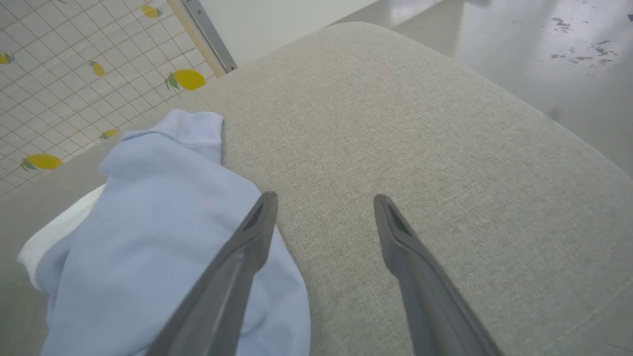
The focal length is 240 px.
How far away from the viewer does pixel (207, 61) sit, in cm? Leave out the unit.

79.8

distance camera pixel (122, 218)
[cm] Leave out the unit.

17.1

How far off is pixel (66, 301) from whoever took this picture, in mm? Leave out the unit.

153

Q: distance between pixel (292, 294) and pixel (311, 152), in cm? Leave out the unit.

13.0

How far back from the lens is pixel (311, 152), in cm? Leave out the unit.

23.7

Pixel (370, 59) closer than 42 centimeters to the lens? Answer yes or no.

yes

